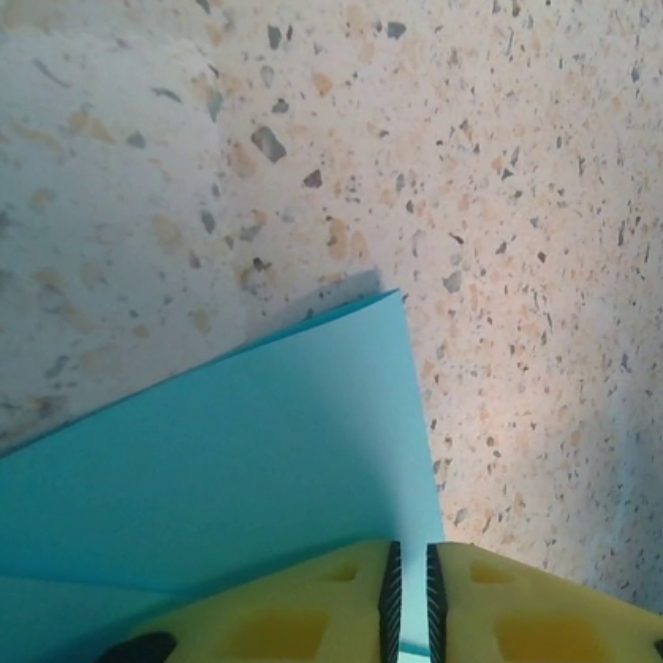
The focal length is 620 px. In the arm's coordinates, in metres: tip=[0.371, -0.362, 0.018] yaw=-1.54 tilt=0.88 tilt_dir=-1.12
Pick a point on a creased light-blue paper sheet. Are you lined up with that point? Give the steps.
Creased light-blue paper sheet: at (280, 454)
Where the gripper would land if lowered straight down: (386, 557)
Gap right in the picture ≈ -0.019 m
Gap up in the picture ≈ 0.022 m
Picture right, in the arm's axes = (cos(yaw), sin(yaw)) = (cos(-1.54), sin(-1.54)) = (0.031, -1.000)
Picture up, in the arm's axes = (-sin(yaw), cos(yaw)) = (1.000, 0.031)
Move = gap right × picture right + gap up × picture up = -0.019 × (0.031, -1.000) + 0.022 × (1.000, 0.031) = (0.021, 0.020) m
Goal = tip + move = (0.371, -0.362) + (0.021, 0.020) = (0.392, -0.342) m
Distance to move = √(0.021² + 0.020²) = 0.029 m
Lined up (within 0.02 m)? 0.029 ≥ 0.02, so no
